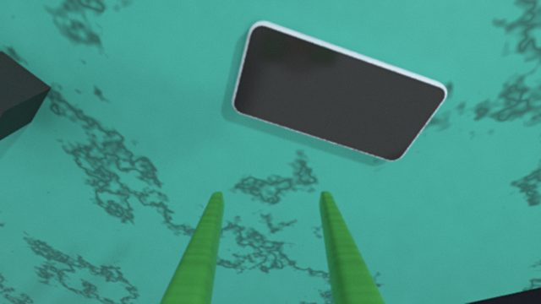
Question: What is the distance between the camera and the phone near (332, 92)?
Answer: 208 mm

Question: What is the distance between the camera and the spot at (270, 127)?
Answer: 240 mm

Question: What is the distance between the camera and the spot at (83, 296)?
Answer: 459 mm

